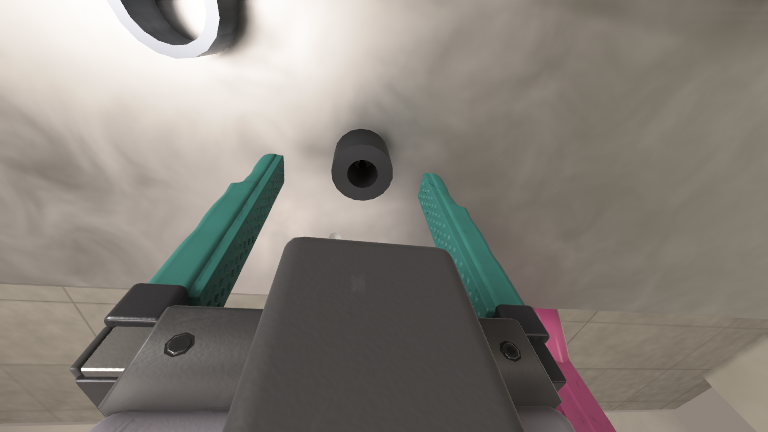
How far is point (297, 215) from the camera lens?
219 mm

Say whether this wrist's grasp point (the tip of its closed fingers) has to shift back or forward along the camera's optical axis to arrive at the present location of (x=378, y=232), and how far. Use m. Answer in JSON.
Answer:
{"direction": "forward", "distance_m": 0.069}

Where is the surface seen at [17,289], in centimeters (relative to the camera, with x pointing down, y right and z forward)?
(35.1, -174.9, 132.4)

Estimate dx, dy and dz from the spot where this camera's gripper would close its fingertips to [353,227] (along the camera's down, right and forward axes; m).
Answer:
(0.033, -0.008, 0.064)

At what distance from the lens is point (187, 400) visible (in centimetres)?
4.5

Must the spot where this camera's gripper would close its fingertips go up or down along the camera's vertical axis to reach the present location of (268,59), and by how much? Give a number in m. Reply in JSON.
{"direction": "up", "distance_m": 0.066}

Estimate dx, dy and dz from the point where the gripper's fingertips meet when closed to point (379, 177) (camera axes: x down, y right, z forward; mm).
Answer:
(-1, 15, 7)

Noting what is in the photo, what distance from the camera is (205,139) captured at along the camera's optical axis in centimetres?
18.1

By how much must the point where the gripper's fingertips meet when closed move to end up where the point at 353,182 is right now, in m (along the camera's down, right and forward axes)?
(0.002, -0.002, 0.011)

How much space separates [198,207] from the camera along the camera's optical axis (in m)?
0.208

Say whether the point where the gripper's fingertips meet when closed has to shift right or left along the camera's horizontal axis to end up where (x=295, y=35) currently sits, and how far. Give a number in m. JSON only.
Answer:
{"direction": "left", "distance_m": 0.031}

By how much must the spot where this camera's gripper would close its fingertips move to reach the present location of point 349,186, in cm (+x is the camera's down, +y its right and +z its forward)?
(0.5, -0.4, 0.8)

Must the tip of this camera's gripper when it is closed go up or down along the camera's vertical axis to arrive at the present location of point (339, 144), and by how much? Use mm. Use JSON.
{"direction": "up", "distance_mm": 23}

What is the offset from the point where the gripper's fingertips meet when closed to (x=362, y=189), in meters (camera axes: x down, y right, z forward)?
(0.006, 0.004, 0.010)

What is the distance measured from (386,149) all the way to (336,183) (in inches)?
1.52

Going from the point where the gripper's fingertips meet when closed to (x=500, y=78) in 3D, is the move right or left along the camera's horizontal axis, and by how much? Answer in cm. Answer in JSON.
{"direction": "right", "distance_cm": 9.1}

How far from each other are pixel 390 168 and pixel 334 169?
3.4 centimetres

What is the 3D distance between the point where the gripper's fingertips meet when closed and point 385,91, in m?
0.058

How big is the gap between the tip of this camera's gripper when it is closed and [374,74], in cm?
6.3

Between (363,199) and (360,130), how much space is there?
0.148ft
